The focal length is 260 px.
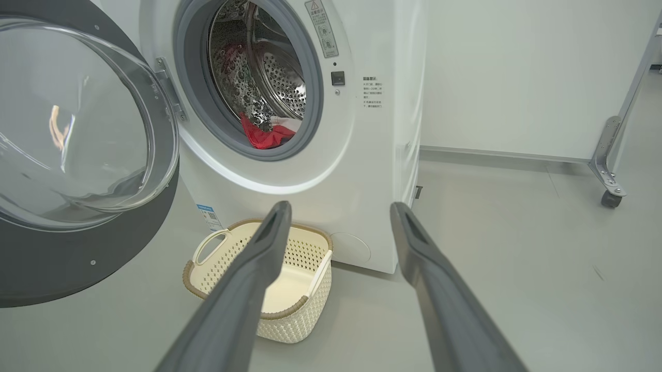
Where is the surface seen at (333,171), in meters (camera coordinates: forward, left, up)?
(0.488, -0.006, 0.066)

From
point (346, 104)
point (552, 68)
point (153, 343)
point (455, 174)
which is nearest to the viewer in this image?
point (346, 104)

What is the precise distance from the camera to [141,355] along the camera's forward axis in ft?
1.756

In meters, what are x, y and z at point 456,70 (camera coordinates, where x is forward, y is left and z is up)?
(0.808, -0.403, 0.433)

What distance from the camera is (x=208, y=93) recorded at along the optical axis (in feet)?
1.830

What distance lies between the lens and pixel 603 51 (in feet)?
2.165

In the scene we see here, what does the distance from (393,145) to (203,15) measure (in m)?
0.420

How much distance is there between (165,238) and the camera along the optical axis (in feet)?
2.887

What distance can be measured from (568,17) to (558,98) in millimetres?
222

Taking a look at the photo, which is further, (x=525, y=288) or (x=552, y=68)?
(x=552, y=68)

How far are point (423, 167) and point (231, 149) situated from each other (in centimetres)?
78.1

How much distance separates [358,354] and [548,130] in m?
0.913

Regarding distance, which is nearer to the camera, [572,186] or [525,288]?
[525,288]

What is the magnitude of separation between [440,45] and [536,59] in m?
0.278

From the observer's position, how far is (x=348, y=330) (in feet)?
1.750

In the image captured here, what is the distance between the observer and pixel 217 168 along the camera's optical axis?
60.8cm

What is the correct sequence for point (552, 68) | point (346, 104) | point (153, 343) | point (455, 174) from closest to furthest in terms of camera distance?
point (346, 104)
point (153, 343)
point (552, 68)
point (455, 174)

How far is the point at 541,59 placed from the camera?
0.721 meters

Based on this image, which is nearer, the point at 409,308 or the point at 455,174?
the point at 409,308

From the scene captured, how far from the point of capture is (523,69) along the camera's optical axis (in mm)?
750

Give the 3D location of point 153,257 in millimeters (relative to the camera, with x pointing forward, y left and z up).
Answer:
(804, 564, -164)

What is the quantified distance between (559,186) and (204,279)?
1126 millimetres

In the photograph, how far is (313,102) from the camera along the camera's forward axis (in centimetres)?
44.3
